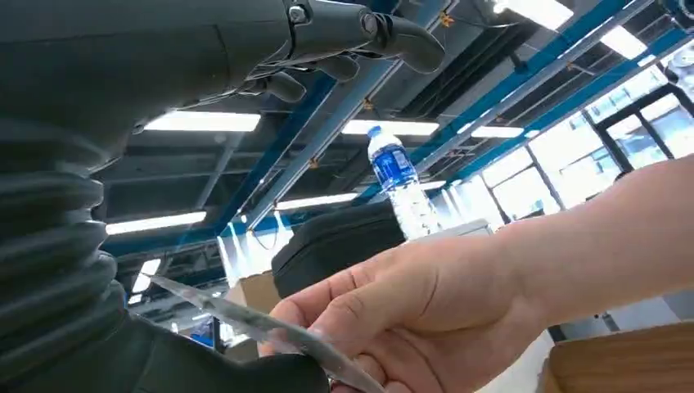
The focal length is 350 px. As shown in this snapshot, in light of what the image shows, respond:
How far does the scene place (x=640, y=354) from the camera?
0.15 m

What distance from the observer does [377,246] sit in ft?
2.13

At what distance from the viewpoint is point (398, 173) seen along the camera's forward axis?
57.2 cm

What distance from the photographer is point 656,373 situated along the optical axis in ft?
0.47

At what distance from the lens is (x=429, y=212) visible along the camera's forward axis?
54.0 centimetres

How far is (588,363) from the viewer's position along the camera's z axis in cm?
16.6

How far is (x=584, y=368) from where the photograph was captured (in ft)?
0.55
